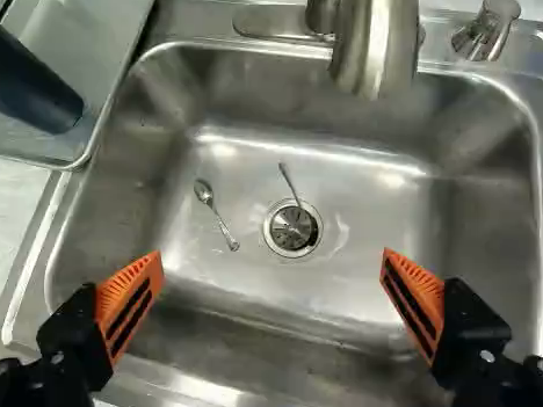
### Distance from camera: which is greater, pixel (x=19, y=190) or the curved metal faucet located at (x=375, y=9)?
Pixel (x=19, y=190), it's more distant.

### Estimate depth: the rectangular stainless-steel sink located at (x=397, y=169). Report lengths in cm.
Maybe 53 centimeters.

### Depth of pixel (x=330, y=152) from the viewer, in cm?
54 centimeters from the camera.

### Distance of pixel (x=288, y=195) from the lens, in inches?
I'd say 22 inches.

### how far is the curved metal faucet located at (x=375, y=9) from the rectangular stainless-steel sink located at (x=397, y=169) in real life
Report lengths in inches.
Around 17 inches.

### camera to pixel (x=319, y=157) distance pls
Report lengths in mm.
Pixel (x=319, y=157) sits about 545 millimeters away.

